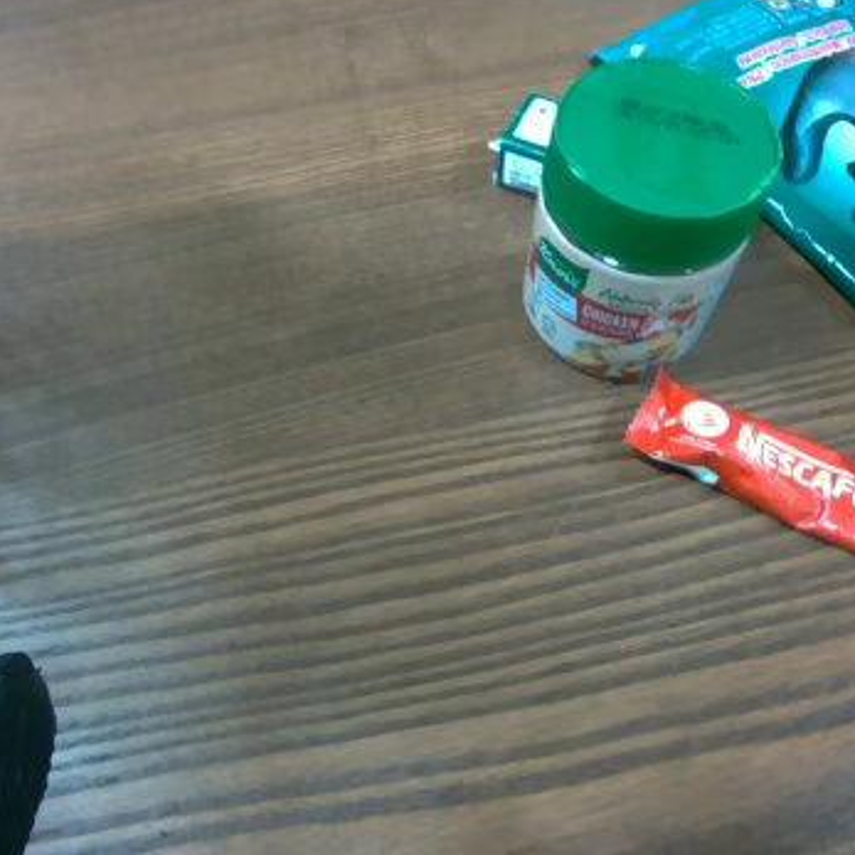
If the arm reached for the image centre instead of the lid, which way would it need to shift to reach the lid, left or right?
Right
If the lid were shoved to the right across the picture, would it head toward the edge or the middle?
The edge
